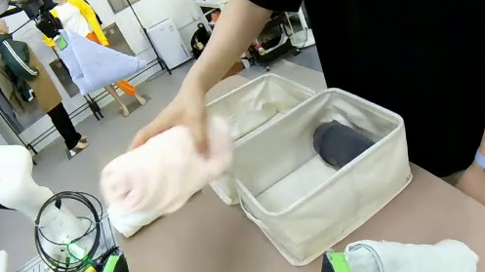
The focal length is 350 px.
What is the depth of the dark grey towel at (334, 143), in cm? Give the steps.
True size: about 9.6 cm
Endpoints: (319, 155), (357, 127)
Size in pixels = sqrt((357 - 319)^2 + (155 - 127)^2) = 47 px
Distance from the camera = focal length * true size / size in pixels = 350 * 9.6 / 47 = 71.5 cm
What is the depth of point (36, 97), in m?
3.232
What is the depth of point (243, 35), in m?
0.657
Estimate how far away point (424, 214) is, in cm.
53.8
